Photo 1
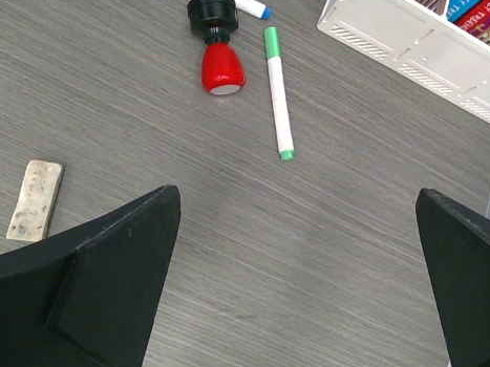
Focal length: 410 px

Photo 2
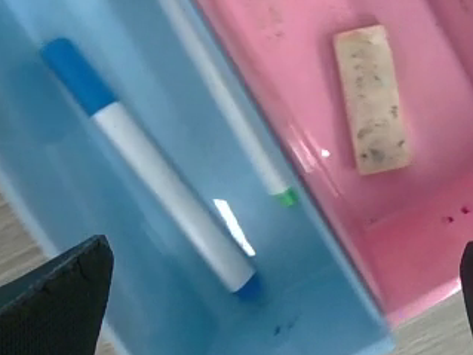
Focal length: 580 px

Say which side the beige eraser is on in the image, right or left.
right
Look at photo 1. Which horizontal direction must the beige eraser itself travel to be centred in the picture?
right
